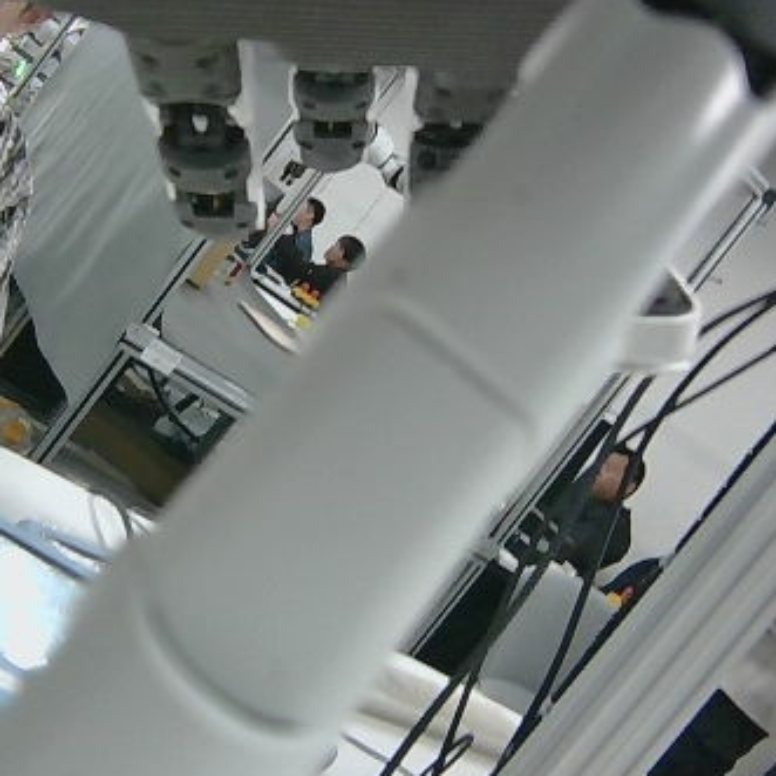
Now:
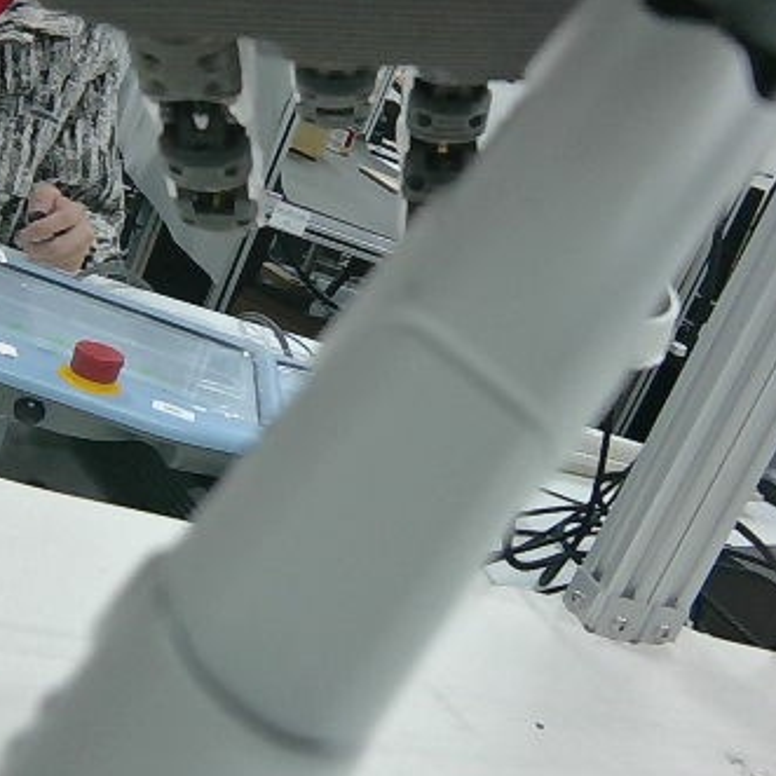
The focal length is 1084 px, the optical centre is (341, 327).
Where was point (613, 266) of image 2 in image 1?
moved
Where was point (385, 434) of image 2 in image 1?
moved
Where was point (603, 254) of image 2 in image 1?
moved
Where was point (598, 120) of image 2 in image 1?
moved
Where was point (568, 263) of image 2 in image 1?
moved
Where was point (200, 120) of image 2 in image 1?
on the gripper
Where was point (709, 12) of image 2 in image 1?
on the gripper
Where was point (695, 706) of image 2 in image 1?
out of view
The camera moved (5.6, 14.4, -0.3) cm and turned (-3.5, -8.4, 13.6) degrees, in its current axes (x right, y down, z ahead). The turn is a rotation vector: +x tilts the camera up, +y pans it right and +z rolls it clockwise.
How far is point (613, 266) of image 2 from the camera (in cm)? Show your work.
Match in image 1: it moved, so can't triangulate
Depth ≈ 8.2 cm
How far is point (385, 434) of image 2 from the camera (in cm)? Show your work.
Match in image 1: it moved, so can't triangulate
Depth ≈ 8.1 cm
